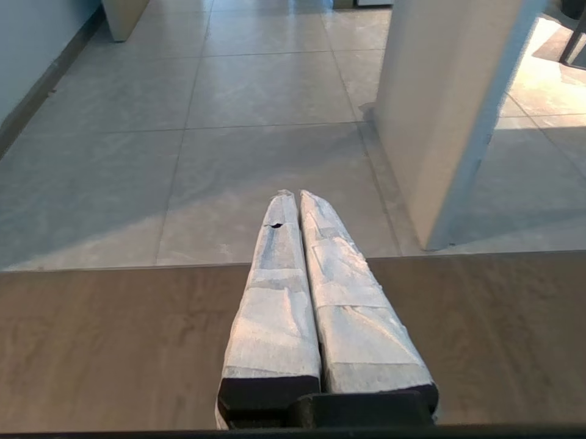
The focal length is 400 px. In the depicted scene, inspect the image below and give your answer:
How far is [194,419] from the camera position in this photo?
27.20 inches

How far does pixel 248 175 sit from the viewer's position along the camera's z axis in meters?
1.175

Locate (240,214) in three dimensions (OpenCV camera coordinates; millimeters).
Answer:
(-140, -11, 1057)

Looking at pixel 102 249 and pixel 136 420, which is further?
pixel 102 249

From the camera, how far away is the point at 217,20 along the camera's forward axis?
6.922 ft

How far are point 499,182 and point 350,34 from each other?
3.779 feet

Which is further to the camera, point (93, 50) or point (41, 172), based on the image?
point (93, 50)

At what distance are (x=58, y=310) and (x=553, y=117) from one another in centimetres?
162.0

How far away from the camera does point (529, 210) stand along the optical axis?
1097mm

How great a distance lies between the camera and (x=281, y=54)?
1.787 metres

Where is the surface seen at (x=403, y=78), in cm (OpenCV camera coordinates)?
(28.6, -36.7, 106.6)

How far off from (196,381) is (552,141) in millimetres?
1288

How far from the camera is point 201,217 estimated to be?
3.442ft

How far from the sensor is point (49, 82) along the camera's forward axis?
5.024 ft

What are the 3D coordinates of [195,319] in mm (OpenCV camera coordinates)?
(-209, 214, 833)

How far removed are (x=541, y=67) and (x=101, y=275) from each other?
1.821 m

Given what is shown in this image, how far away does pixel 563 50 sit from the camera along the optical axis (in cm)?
181.8

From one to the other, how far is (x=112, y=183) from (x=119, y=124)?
0.326 meters

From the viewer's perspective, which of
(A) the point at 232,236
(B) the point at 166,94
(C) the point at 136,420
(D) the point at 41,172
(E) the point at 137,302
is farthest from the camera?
(B) the point at 166,94

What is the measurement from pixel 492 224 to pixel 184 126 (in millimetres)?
994

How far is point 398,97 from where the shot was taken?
43.97 inches

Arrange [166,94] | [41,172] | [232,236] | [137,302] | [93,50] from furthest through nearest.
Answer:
1. [93,50]
2. [166,94]
3. [41,172]
4. [232,236]
5. [137,302]

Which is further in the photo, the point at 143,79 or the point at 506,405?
the point at 143,79
